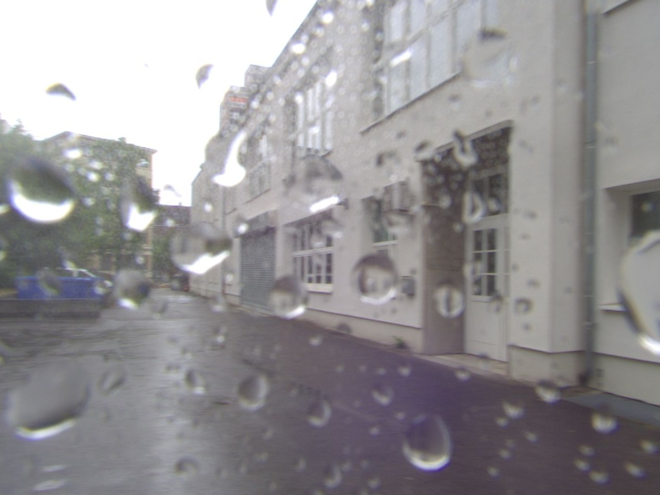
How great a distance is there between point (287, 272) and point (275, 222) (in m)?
1.92

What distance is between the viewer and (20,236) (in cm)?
2269

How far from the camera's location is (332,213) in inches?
579

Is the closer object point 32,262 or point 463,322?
point 463,322

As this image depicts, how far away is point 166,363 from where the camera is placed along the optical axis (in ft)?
28.7

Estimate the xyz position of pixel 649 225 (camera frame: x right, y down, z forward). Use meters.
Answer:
(6.52, -0.43, 10.51)

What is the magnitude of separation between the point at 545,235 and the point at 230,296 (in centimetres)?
2287

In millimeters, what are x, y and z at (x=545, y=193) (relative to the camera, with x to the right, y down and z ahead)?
(2805, -667, 6726)

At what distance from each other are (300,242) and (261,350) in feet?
25.2

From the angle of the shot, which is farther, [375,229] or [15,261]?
[15,261]

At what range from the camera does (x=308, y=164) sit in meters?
15.6

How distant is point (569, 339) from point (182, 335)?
29.2ft

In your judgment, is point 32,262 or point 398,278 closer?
point 398,278

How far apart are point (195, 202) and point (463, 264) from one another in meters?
35.2

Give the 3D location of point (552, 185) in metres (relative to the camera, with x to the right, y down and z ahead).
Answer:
(2.86, -0.75, 6.63)

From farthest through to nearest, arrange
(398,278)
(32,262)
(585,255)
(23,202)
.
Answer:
(32,262)
(23,202)
(398,278)
(585,255)

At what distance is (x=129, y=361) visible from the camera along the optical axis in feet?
29.3

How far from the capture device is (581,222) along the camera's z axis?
678 centimetres

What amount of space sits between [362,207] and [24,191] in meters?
17.4

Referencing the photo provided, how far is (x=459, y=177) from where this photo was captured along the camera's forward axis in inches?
380

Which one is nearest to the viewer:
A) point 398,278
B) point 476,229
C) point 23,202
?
point 476,229

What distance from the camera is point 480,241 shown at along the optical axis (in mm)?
9659

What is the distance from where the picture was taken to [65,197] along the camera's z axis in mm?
24382
